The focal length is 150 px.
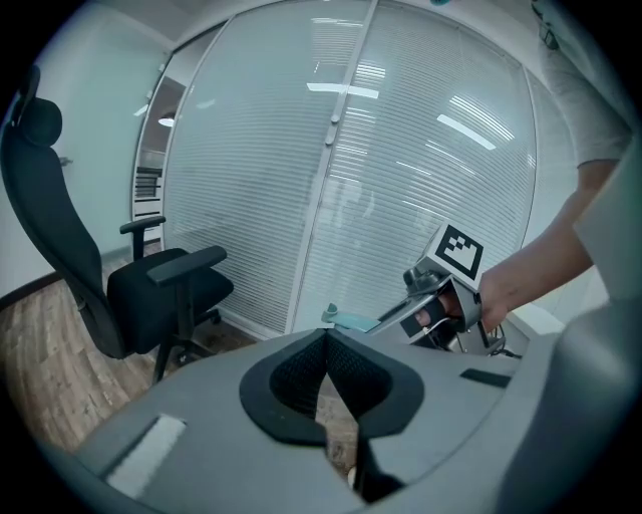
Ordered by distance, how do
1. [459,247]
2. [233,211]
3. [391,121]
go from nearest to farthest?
[459,247] → [391,121] → [233,211]

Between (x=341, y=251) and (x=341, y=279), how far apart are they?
13.3 centimetres

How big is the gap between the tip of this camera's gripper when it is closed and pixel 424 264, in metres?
0.130

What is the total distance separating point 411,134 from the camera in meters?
0.459

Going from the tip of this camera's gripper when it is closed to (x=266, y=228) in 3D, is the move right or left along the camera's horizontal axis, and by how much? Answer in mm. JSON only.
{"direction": "left", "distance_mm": 270}

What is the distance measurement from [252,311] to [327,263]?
563 mm

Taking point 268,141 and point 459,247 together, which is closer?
point 459,247

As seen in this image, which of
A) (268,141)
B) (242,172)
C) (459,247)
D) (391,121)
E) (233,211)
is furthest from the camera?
(233,211)

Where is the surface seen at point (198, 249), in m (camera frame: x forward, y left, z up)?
(0.774, 0.762, 0.044)

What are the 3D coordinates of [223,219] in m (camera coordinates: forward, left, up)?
(0.696, 0.519, 0.195)

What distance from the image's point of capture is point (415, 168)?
1.642ft

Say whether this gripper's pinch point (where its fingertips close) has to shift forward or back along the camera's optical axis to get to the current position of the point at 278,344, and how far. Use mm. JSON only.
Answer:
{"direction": "back", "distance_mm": 32}

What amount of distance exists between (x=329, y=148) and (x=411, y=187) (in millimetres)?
363

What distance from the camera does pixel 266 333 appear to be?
33.65 inches

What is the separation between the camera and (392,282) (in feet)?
2.121

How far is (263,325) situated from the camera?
33.65 inches

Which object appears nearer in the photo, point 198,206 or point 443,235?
point 443,235

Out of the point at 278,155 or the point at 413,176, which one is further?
the point at 278,155

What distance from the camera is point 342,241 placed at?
637mm

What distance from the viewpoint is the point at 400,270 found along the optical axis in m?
0.626

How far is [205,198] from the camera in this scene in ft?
2.218

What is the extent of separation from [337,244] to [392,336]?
1.735 ft

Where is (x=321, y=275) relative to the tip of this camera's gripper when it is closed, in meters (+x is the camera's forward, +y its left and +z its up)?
(0.587, 0.013, -0.035)

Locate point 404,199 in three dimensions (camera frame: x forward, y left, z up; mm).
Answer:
(547, -332, 232)

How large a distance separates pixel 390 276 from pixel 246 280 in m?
0.741

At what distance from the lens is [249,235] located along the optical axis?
698 mm

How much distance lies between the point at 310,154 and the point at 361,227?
0.372 meters
